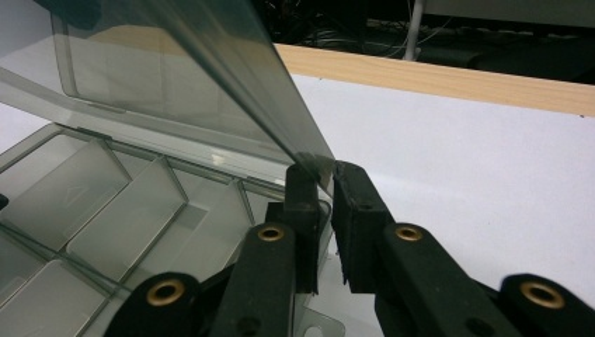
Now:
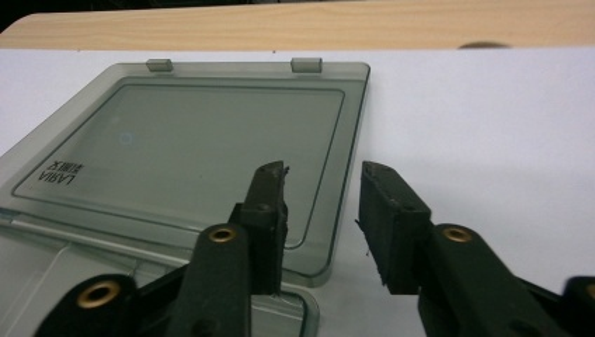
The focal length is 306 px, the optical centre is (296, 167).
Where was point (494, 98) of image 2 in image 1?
[485, 135]
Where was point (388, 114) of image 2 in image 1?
[401, 132]
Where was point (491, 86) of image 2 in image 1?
[484, 127]
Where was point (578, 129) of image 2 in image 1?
[544, 164]
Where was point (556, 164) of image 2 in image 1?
[523, 184]
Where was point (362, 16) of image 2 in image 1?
[392, 69]
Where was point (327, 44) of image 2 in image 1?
[361, 83]
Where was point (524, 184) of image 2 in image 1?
[497, 192]
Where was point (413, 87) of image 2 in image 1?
[424, 118]
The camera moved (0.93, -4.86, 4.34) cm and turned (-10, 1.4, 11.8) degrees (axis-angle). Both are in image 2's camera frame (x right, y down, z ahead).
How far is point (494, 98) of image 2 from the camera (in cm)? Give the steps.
Same point in image 1: (485, 135)
Lens distortion: small
With the camera's turn undone = (485, 135) rotated by (10, -1.4, -11.8) degrees = (467, 42)
Disparity in y = 42 - 98 = -56 px
Pixels from centre = 42 - 167 = -125 px
Depth = (focal length · move down - pixels from centre · move ahead) / disparity = (306 · (-4.86) - (-125) · 4.34) / (-56) = (-1487.16 - (-542.5)) / (-56) = -944.66 / (-56) = 16.9 cm
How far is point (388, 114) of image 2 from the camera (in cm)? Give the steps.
Same point in image 1: (401, 132)
Lens distortion: small
With the camera's turn undone = (401, 132) rotated by (10, -1.4, -11.8) degrees = (382, 56)
Disparity in y = 56 - 114 = -58 px
Pixels from centre = 56 - 167 = -111 px
Depth = (focal length · move down - pixels from centre · move ahead) / disparity = (306 · (-4.86) - (-111) · 4.34) / (-58) = (-1487.16 - (-481.74)) / (-58) = -1005.42 / (-58) = 17.3 cm
